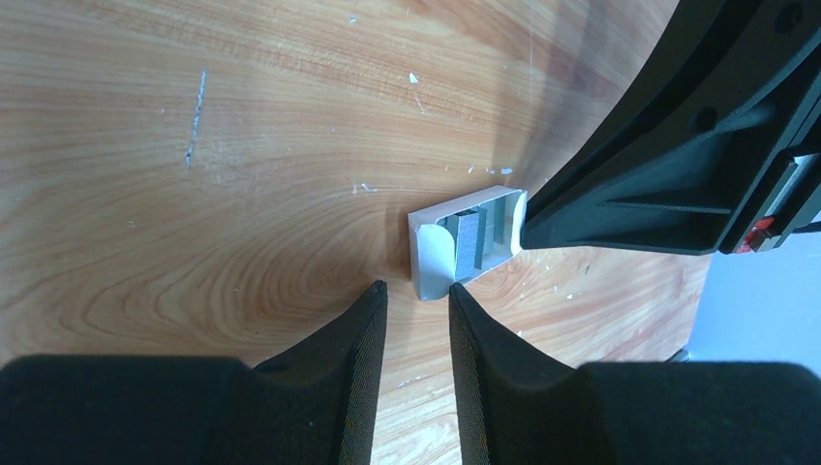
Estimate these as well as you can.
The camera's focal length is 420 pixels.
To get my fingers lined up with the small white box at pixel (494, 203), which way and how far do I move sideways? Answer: right by 1.2 in
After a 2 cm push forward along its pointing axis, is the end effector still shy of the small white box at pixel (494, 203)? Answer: yes
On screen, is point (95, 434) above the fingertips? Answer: no
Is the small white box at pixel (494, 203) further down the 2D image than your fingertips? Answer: no
